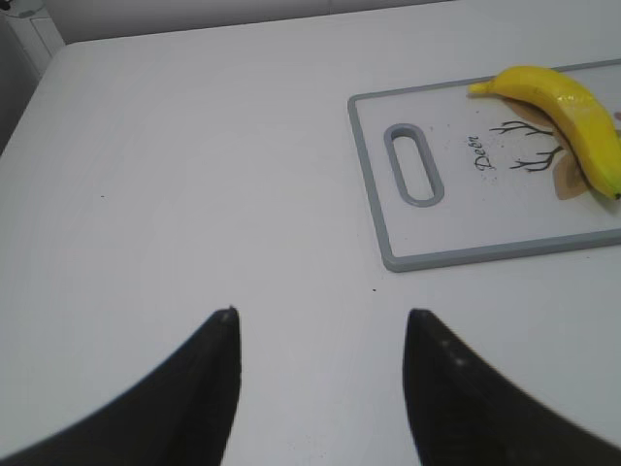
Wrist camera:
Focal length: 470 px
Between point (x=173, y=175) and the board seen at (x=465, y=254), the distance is 292 mm.
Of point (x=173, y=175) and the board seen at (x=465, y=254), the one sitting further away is point (x=173, y=175).
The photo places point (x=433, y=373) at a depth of 96 mm.
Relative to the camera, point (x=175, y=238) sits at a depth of 433 mm.
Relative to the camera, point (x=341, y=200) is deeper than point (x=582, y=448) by 378 mm.
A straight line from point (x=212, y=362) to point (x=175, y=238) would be 358 mm long.
